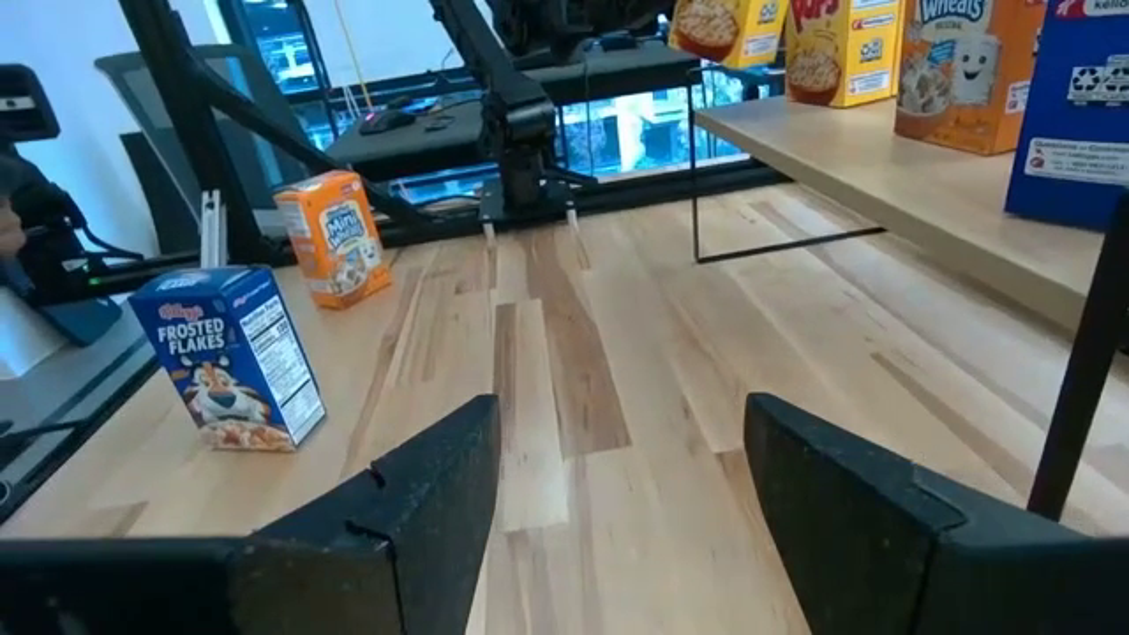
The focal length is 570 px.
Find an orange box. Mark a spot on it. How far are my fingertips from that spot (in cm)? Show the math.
Where the fingertips would meet: pixel (632, 415), depth ≈ 10.9 cm
Orange box: pixel (323, 203), depth ≈ 55.4 cm
Ahead = object depth - fingertip depth = 55.4 - 10.9 = 44.5 cm
Right of the fingertips ≈ -25.6 cm
Down from the fingertips ≈ -12.9 cm
Total distance = sqrt(ahead^2 + right^2 + down^2) = sqrt(44.5^2 + (-25.6)^2 + (-12.9)^2) = 52.9 cm
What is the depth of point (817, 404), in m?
0.363
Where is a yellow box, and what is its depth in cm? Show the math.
Position in the image: (724, 29)
Edges: (672, 34), (780, 34)
Span in pixels = 780 - 672 = 108 px
Actual span ≈ 7.9 cm
Depth = focal length * actual span / span in pixels = 570 * 7.9 / 108 = 41.7 cm
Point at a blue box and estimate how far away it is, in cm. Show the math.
Position in the image: (214, 316)
Edges: (192, 271), (282, 451)
Span in pixels = sqrt((282 - 192)^2 + (451 - 271)^2) = 201 px
Actual span ≈ 13.0 cm
Depth = focal length * actual span / span in pixels = 570 * 13.0 / 201 = 36.9 cm
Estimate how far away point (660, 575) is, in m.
0.269
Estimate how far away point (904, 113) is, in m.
0.329
